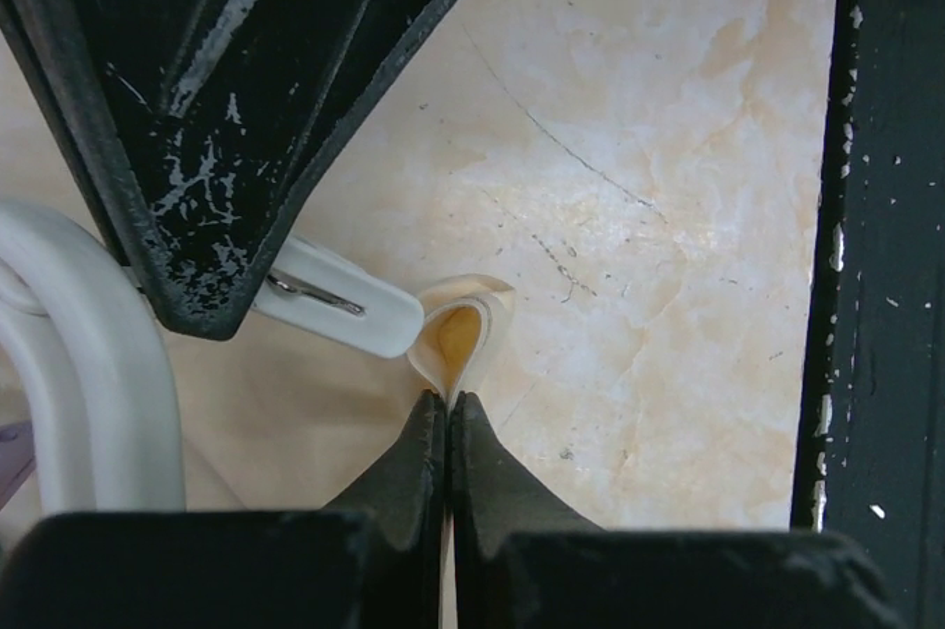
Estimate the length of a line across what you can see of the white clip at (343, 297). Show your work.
Real size ≈ 1.5 cm
Opposite edges: (328, 337), (357, 266)
Size in pixels = √((357 - 328)² + (337 - 266)²) = 77 px
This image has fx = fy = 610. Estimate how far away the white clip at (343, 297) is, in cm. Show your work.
Distance = focal length · real size / size in pixels = 610 · 1.5 / 77 = 11.9 cm
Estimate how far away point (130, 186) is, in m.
0.080
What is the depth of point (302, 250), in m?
0.109
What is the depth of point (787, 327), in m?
0.225
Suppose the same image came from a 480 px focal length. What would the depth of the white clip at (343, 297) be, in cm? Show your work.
Distance = focal length · real size / size in pixels = 480 · 1.5 / 77 = 9.4 cm
